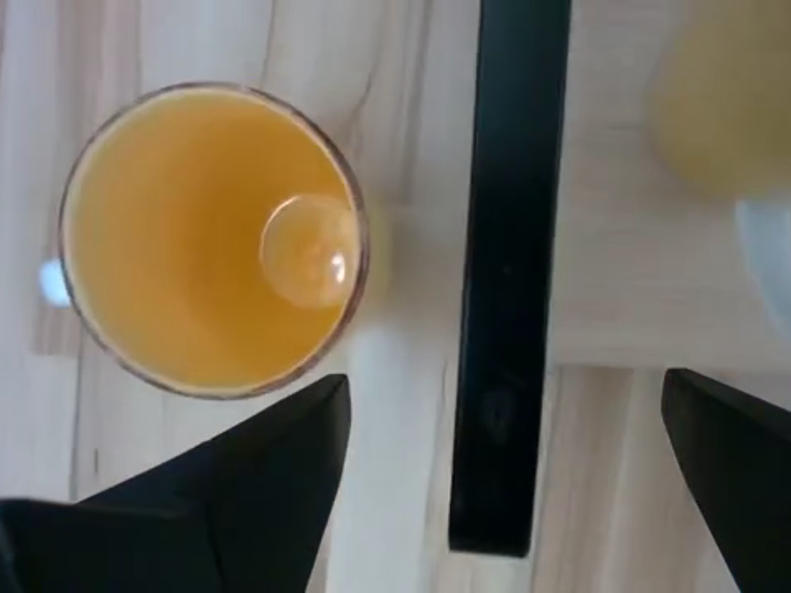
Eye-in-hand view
Estimate the left/right move needed to align the gripper with the orange mug.
left: 9.8 centimetres
how far forward along the gripper's pointing direction is the orange mug relative to the finger tips
9.1 centimetres
